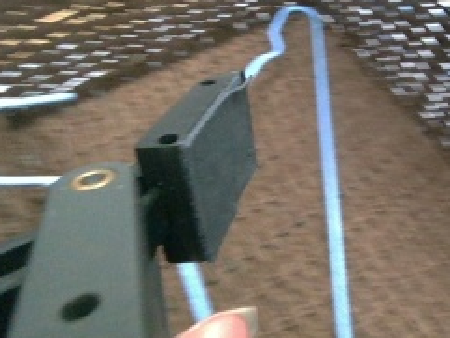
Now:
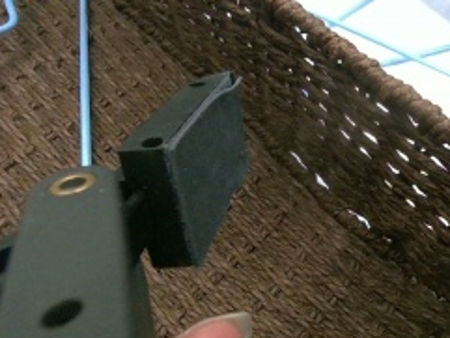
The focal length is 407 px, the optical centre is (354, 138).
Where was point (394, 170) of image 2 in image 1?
out of view
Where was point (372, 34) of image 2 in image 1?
out of view
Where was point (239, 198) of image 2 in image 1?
[442, 213]
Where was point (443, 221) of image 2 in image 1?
out of view
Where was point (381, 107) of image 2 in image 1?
out of view
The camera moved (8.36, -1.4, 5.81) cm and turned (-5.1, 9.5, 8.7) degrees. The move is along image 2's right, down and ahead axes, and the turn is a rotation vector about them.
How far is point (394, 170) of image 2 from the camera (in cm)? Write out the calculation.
Same point in image 1: out of view, so can't triangulate
Depth ≈ 17.0 cm
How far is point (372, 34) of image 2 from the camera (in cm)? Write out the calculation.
Same point in image 1: out of view, so can't triangulate
Depth ≈ 32.1 cm
